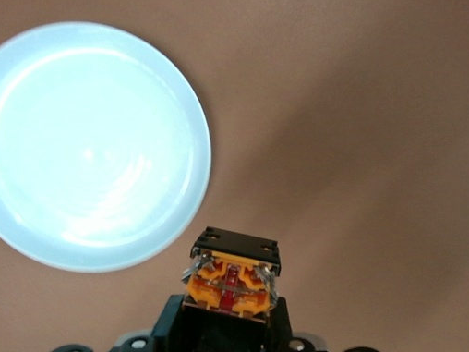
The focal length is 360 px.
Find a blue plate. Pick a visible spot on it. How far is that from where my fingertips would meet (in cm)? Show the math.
Where the fingertips would meet: pixel (226, 328), depth ≈ 16.4 cm
Blue plate: pixel (82, 142), depth ≈ 27.9 cm
Ahead = object depth − fingertip depth = 27.9 − 16.4 = 11.5 cm
Right of the fingertips ≈ -12.0 cm
Down from the fingertips ≈ -10.2 cm
Straight-line distance = √(ahead² + right² + down²) = √(11.5² + (-12.0)² + (-10.2)²) = 19.5 cm
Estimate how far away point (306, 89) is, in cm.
30.1
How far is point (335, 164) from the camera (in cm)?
31.3
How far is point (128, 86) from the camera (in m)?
0.28
